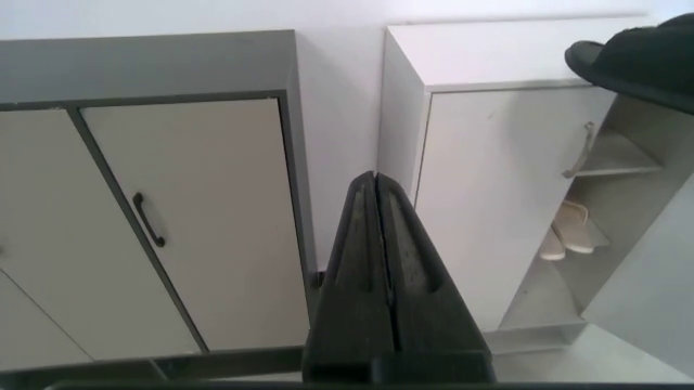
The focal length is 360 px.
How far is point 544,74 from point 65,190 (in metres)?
0.623

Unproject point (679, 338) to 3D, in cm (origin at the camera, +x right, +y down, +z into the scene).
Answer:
(65.4, 26.9, 68.5)

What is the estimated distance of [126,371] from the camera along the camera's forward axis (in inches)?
31.52

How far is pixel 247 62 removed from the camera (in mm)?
464

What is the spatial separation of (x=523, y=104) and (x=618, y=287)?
0.534m

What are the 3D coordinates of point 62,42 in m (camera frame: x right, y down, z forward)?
(-0.450, -0.252, 0.561)

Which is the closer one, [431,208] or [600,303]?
[431,208]

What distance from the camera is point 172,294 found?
2.019ft

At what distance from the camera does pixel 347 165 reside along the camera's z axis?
783 mm

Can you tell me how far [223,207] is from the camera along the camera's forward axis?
0.499 metres

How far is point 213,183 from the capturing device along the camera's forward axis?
1.548 ft

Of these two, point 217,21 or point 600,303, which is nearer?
point 217,21

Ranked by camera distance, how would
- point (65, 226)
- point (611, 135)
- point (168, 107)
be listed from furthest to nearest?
1. point (611, 135)
2. point (65, 226)
3. point (168, 107)

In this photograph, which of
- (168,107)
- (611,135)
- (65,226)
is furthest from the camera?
(611,135)

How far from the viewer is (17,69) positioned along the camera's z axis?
467 millimetres

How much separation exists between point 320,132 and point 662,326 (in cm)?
78.3

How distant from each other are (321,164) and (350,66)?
8.69 inches

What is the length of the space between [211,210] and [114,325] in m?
0.366

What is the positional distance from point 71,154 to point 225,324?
0.410 meters

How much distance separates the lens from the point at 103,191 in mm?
465

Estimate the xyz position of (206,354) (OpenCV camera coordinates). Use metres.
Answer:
(-0.295, 0.331, 0.754)

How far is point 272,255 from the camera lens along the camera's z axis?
22.50 inches

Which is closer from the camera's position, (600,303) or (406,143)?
(406,143)
